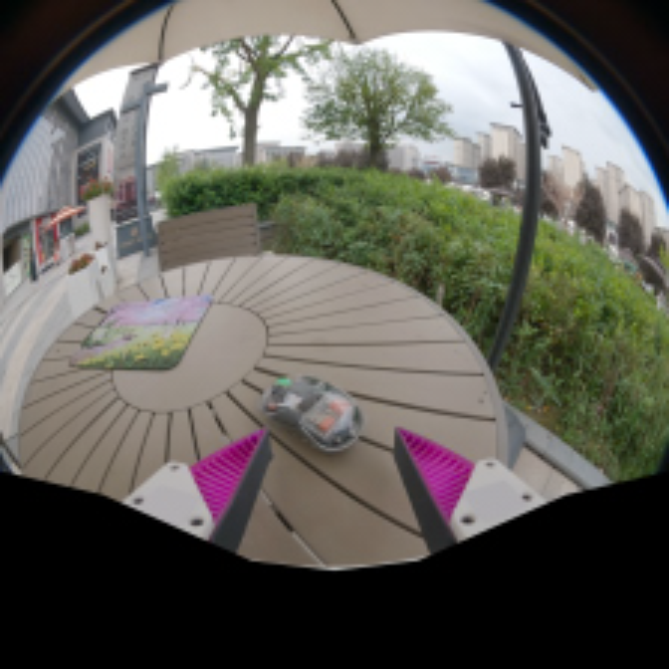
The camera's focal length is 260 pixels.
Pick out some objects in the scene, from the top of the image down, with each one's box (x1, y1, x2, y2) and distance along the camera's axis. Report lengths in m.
1. green tree: [155, 146, 179, 194]; 3.391 m
2. brown wooden chair: [158, 203, 260, 272]; 1.072 m
3. colorful floral placemat: [72, 296, 212, 370]; 0.353 m

